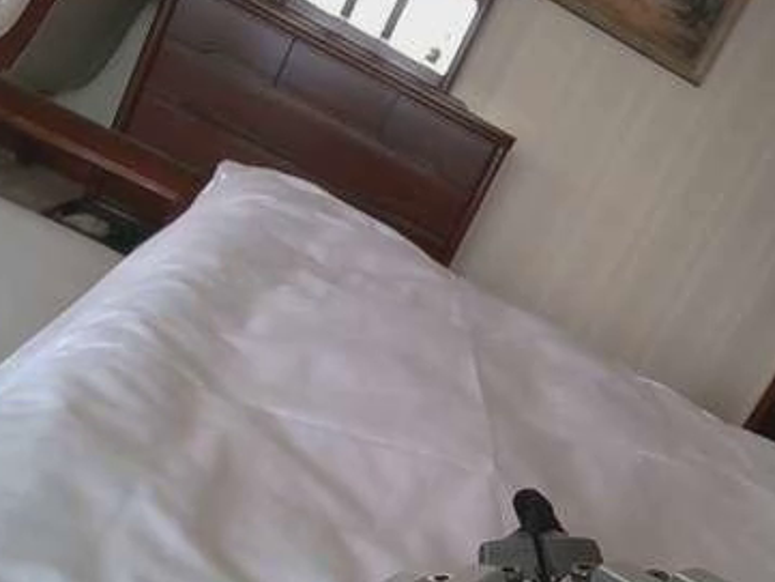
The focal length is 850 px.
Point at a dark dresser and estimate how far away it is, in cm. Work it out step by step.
Pixel: (241, 80)
Edge pixels: (146, 43), (474, 214)
Apparent span = sqrt((474 - 146)^2 + (214 - 43)^2) = 370 px
Physical span ≈ 114.5 cm
Distance = focal length * physical span / apparent span = 850 * 114.5 / 370 = 263.0 cm
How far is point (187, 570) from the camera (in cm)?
35.9
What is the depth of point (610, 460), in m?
0.830
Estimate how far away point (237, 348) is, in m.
0.656
